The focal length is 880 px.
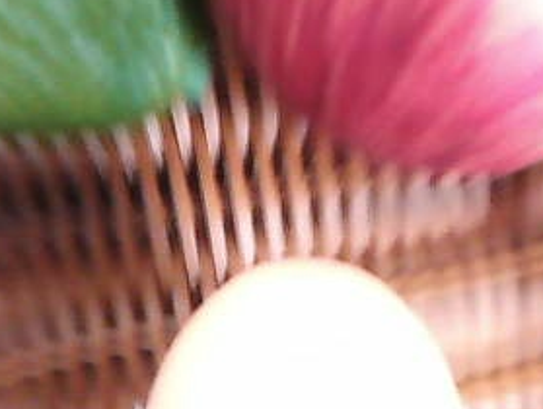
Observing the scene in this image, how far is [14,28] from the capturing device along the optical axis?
0.123 metres

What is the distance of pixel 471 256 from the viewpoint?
17.0 cm

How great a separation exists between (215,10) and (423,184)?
5.5cm

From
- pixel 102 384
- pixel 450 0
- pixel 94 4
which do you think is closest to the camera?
pixel 450 0

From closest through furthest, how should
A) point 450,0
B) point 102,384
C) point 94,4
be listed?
point 450,0 < point 94,4 < point 102,384

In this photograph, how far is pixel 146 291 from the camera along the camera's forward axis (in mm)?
167

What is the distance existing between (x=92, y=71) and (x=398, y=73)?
0.047 m

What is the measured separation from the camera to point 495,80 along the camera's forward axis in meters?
0.109

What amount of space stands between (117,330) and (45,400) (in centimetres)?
1.8

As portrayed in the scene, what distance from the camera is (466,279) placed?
17.0cm

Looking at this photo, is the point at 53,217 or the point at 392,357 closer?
the point at 392,357

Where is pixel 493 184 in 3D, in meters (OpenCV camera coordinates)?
(0.043, -0.004, 0.170)

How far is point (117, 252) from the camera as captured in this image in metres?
0.167

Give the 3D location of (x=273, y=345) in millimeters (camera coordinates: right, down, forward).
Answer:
(0, 17, 105)

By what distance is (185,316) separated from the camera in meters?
0.168

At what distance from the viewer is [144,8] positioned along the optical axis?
13.0cm

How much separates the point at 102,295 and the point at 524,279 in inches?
3.20

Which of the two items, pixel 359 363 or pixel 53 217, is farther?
pixel 53 217

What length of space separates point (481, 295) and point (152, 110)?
0.242 ft

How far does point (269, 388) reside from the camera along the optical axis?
10.3cm

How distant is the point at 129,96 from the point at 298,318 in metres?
0.049

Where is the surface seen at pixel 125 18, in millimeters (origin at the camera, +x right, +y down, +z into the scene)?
(-21, -26, 128)

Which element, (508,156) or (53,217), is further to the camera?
(53,217)
